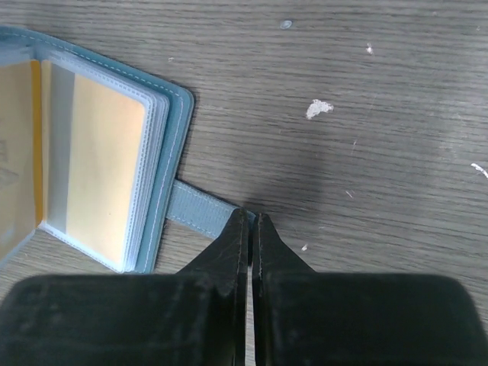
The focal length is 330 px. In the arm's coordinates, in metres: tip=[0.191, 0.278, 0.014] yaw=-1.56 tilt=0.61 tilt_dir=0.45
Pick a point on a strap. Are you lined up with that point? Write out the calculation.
Strap: at (197, 210)
Spot straight below the gripper: (253, 218)
Error right in the picture ~ -0.028 m
Error up in the picture ~ 0.001 m
Picture right, in the arm's axes = (cos(yaw), sin(yaw)) = (cos(-1.56), sin(-1.56)) = (0.011, -1.000)
Picture up, in the arm's axes = (-sin(yaw), cos(yaw)) = (1.000, 0.011)
Move = error right * picture right + error up * picture up = -0.028 * (0.011, -1.000) + 0.001 * (1.000, 0.011) = (0.001, 0.028) m
New position = tip + move = (0.191, 0.278) + (0.001, 0.028) = (0.192, 0.306) m
Distance to move = sqrt(0.001**2 + 0.028**2) = 0.028 m
Lined up (within 0.02 m)? 0.028 >= 0.02, so no
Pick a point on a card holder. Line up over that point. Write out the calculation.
Card holder: at (60, 125)
Spot straight below the gripper: (253, 218)
Error right in the picture ~ -0.089 m
Error up in the picture ~ 0.040 m
Picture right, in the arm's axes = (cos(yaw), sin(yaw)) = (cos(-1.56), sin(-1.56)) = (0.011, -1.000)
Picture up, in the arm's axes = (-sin(yaw), cos(yaw)) = (1.000, 0.011)
Move = error right * picture right + error up * picture up = -0.089 * (0.011, -1.000) + 0.040 * (1.000, 0.011) = (0.039, 0.089) m
New position = tip + move = (0.191, 0.278) + (0.039, 0.089) = (0.230, 0.367) m
Distance to move = sqrt(0.039**2 + 0.089**2) = 0.097 m
Lined up to begin with (within 0.02 m)? 0.097 >= 0.02, so no
